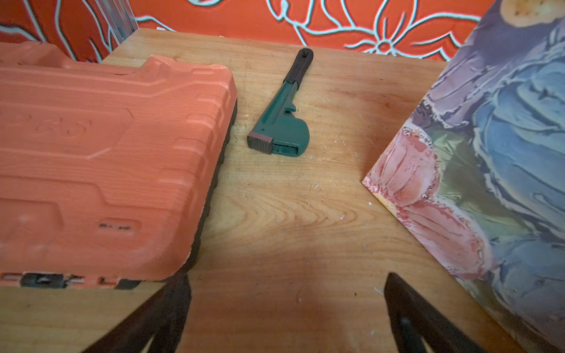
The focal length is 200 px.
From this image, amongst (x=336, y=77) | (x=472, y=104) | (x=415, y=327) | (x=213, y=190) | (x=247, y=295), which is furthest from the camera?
(x=336, y=77)

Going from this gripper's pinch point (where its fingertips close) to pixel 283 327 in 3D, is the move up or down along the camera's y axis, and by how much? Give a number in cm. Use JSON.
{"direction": "down", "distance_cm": 4.7}

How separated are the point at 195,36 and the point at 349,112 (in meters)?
0.322

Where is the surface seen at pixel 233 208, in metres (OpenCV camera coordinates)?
(-0.047, 0.032, 0.177)

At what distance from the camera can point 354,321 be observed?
13.6 cm

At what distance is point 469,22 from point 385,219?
0.423 meters

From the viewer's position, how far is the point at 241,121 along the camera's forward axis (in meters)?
0.244

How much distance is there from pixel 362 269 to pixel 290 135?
0.439ft

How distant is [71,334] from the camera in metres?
0.120

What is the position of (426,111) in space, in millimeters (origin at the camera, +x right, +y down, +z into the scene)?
(95, -37, 133)

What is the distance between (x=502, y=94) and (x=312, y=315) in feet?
0.538

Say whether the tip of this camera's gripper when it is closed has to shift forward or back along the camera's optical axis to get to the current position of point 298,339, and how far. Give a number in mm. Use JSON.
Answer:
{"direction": "forward", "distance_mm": 33}

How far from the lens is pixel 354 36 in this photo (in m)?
0.381

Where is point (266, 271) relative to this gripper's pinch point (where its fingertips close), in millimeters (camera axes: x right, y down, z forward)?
(-15, 21, 55)

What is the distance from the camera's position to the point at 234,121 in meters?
0.237

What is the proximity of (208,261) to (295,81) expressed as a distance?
0.791ft

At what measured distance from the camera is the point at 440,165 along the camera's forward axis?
0.136 m

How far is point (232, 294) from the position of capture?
0.140 meters

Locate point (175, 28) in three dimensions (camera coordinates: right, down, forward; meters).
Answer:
(-0.207, -0.250, 0.370)

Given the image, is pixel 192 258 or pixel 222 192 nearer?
pixel 192 258

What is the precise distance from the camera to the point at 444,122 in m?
0.126

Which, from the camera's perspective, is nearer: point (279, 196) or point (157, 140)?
point (157, 140)

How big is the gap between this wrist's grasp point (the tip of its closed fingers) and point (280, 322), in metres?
0.059

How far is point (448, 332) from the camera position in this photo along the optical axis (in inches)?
2.43

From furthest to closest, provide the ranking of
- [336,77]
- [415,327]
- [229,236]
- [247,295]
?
[336,77], [229,236], [247,295], [415,327]

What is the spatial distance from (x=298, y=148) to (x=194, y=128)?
10.0 centimetres

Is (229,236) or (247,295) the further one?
(229,236)
